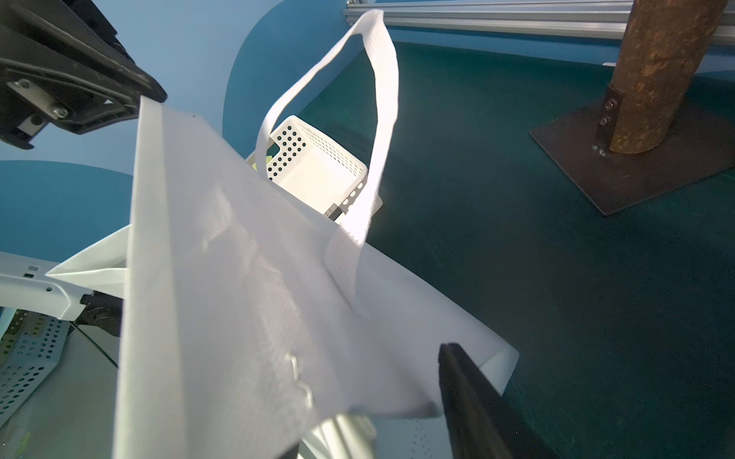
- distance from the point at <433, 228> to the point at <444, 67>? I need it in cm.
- 35.8 cm
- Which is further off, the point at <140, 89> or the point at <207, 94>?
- the point at <207, 94>
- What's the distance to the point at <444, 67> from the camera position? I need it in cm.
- 53.4 cm
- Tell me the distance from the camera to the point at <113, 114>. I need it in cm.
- 18.9 cm
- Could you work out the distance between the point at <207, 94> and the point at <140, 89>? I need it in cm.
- 54.9 cm
